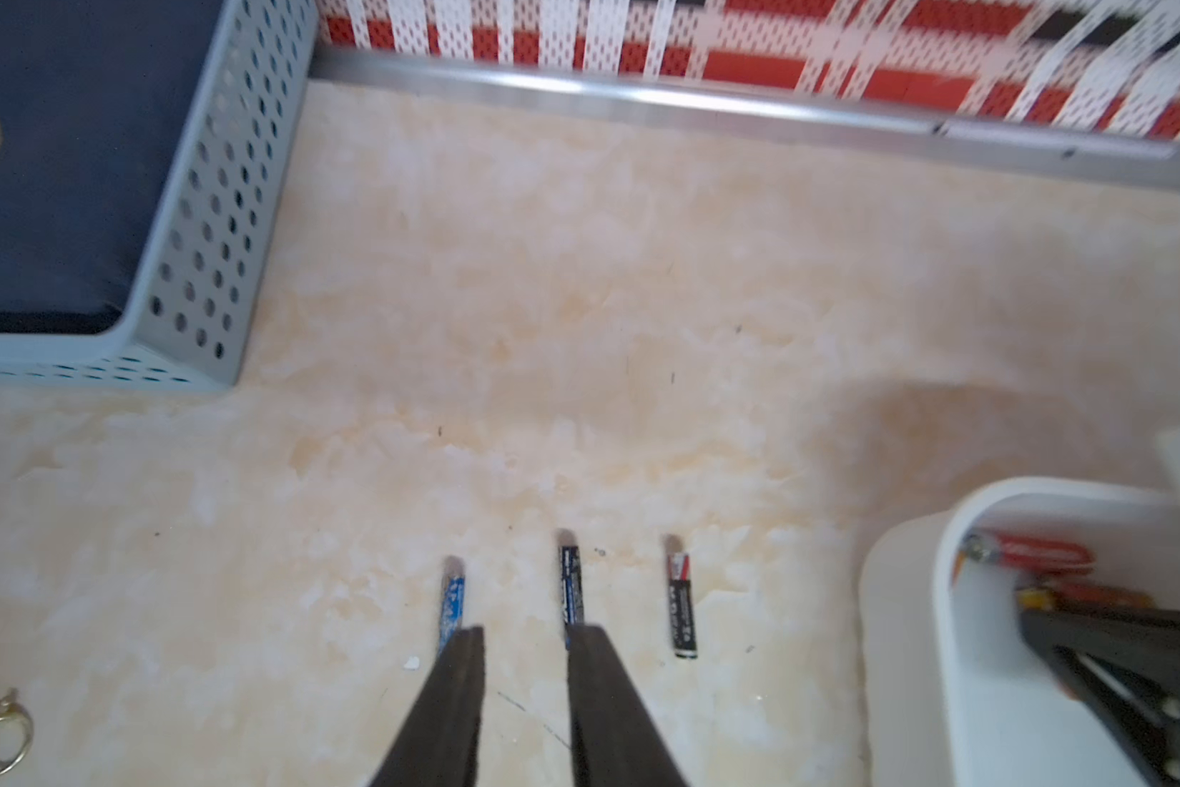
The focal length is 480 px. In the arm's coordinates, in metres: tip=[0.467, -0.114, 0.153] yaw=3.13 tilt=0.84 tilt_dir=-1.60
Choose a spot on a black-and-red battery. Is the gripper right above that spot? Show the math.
Black-and-red battery: pixel (682, 602)
Spot straight below the gripper: (518, 608)
Gap right in the picture: about 0.077 m
Gap up in the picture: about 0.003 m
Picture right, in the arm's axes = (cos(yaw), sin(yaw)) = (cos(3.13), sin(3.13)) = (-1.000, 0.012)
Picture up, in the arm's axes = (-sin(yaw), cos(yaw)) = (-0.012, -1.000)
Move = gap right * picture right + gap up * picture up = 0.077 * (-1.000, 0.012) + 0.003 * (-0.012, -1.000) = (-0.077, -0.002) m
New position = tip + move = (0.467, -0.114) + (-0.077, -0.002) = (0.390, -0.116) m
Length of the move = sqrt((-0.077)^2 + (-0.002)^2) = 0.077 m
Lined up (within 0.02 m)? 0.077 >= 0.02, so no
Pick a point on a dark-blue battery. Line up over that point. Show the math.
Dark-blue battery: pixel (572, 588)
Spot straight below the gripper: (518, 608)
Gap right in the picture: about 0.026 m
Gap up in the picture: about 0.008 m
Picture right, in the arm's axes = (cos(yaw), sin(yaw)) = (cos(3.13), sin(3.13)) = (-1.000, 0.012)
Picture up, in the arm's axes = (-sin(yaw), cos(yaw)) = (-0.012, -1.000)
Move = gap right * picture right + gap up * picture up = 0.026 * (-1.000, 0.012) + 0.008 * (-0.012, -1.000) = (-0.026, -0.008) m
New position = tip + move = (0.467, -0.114) + (-0.026, -0.008) = (0.441, -0.122) m
Length of the move = sqrt((-0.026)^2 + (-0.008)^2) = 0.027 m
Lined up already (within 0.02 m)? 0.027 >= 0.02, so no
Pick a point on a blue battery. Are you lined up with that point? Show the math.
Blue battery: pixel (451, 602)
Spot straight below the gripper: (518, 608)
Gap right in the picture: about -0.031 m
Gap up in the picture: about 0.004 m
Picture right, in the arm's axes = (cos(yaw), sin(yaw)) = (cos(3.13), sin(3.13)) = (-1.000, 0.012)
Picture up, in the arm's axes = (-sin(yaw), cos(yaw)) = (-0.012, -1.000)
Move = gap right * picture right + gap up * picture up = -0.031 * (-1.000, 0.012) + 0.004 * (-0.012, -1.000) = (0.031, -0.004) m
New position = tip + move = (0.467, -0.114) + (0.031, -0.004) = (0.498, -0.118) m
Length of the move = sqrt(0.031^2 + (-0.004)^2) = 0.031 m
Lined up (within 0.02 m)? 0.031 >= 0.02, so no
